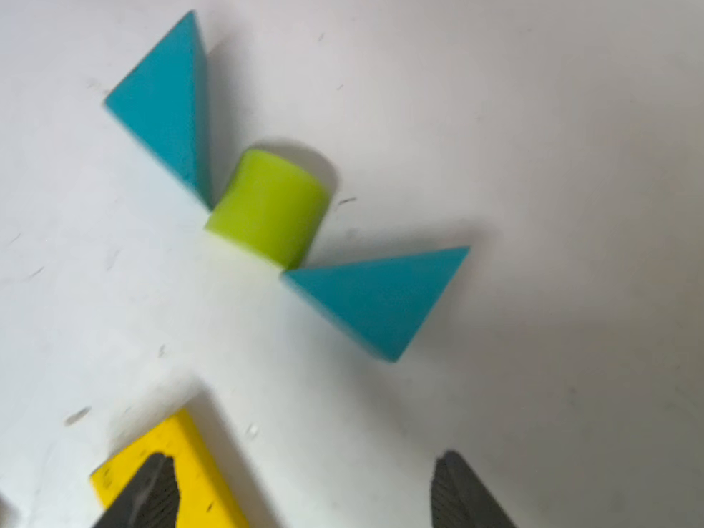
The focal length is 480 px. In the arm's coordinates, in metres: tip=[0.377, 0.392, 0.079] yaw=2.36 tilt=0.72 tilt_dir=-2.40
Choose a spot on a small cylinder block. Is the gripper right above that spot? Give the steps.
Small cylinder block: pixel (269, 207)
Spot straight below the gripper: (299, 426)
Offset right in the image ≈ -0.011 m
Offset up in the image ≈ 0.064 m
Image right, in the arm's axes = (cos(yaw), sin(yaw)) = (cos(2.36), sin(2.36)) = (-0.710, 0.704)
Image up, in the arm's axes = (-sin(yaw), cos(yaw)) = (-0.704, -0.710)
Move = offset right * image right + offset up * image up = -0.011 * (-0.710, 0.704) + 0.064 * (-0.704, -0.710) = (-0.037, -0.053) m
Goal = tip + move = (0.377, 0.392) + (-0.037, -0.053) = (0.340, 0.339) m
Length of the move = sqrt((-0.037)^2 + (-0.053)^2) = 0.065 m
Lined up (within 0.02 m)? 0.065 >= 0.02, so no
